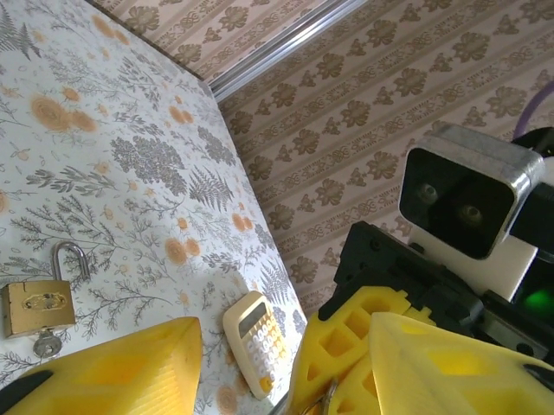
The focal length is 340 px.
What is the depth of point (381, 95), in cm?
77.5
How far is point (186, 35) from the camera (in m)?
0.737
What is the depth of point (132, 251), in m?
0.394
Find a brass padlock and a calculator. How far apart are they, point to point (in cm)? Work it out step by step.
Brass padlock: at (35, 306), depth ≈ 26.1 cm
Calculator: at (254, 337), depth ≈ 48.9 cm
Offset across the image ≈ 19.1 cm
Depth offset = 48.9 - 26.1 = 22.8 cm
Distance = √(offset across the image² + depth offset²) = √(19.1² + 22.8²) = 29.7 cm
